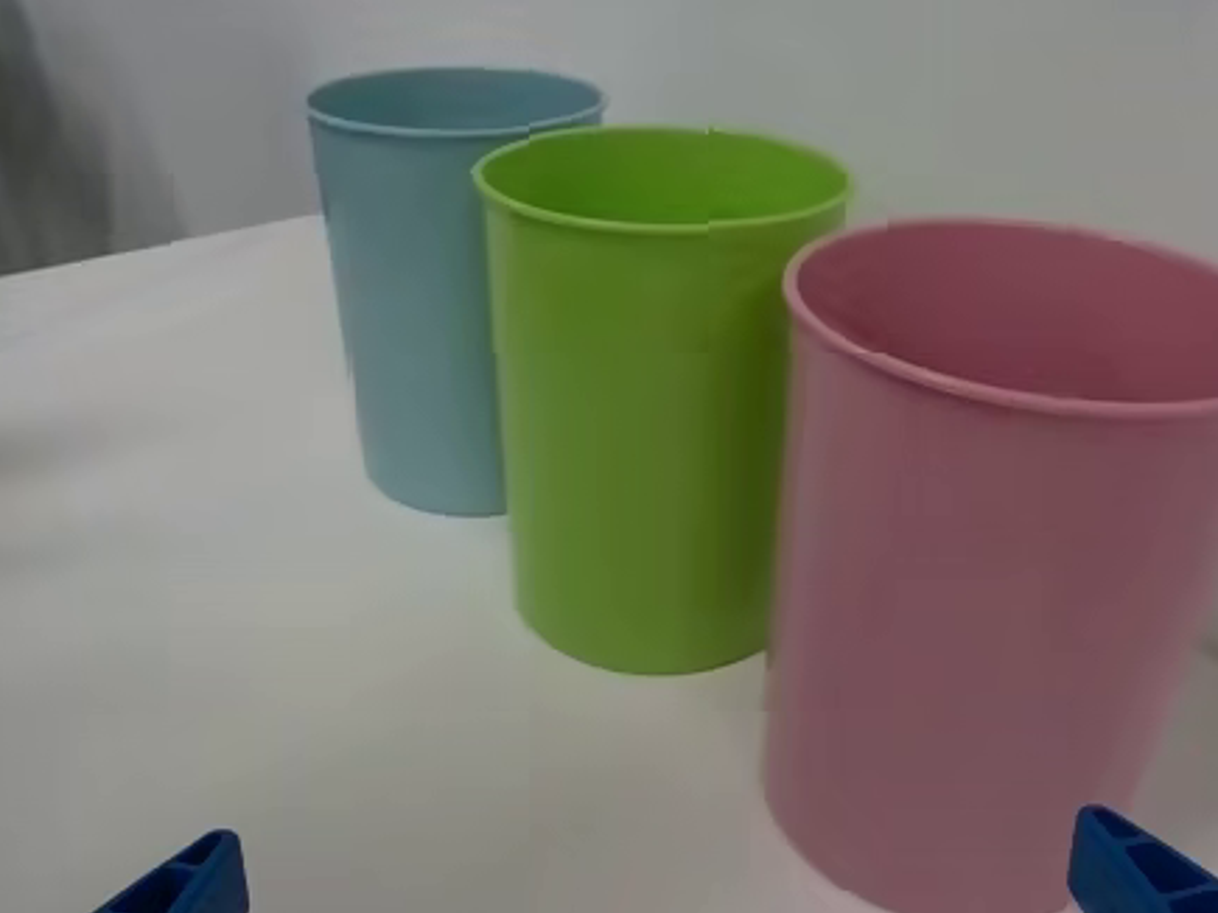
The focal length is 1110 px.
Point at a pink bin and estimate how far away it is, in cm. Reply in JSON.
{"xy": [1001, 522], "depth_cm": 31.6}
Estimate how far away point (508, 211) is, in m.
0.434
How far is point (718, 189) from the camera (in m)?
0.544
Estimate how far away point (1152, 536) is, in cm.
31.7
